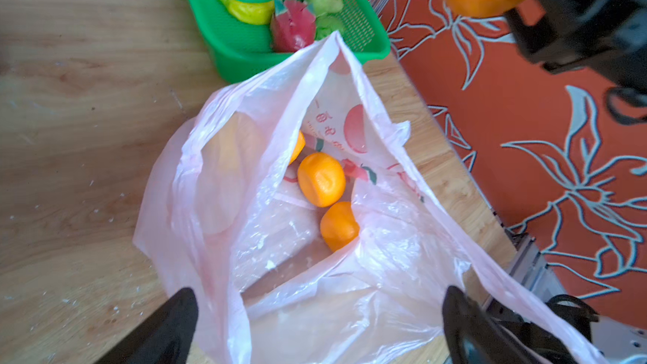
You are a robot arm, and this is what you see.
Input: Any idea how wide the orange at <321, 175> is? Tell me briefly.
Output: About 68 millimetres, judging by the image.
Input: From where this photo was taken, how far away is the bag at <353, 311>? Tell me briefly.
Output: Around 288 millimetres.
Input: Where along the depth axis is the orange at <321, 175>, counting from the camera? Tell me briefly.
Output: Looks like 351 millimetres.
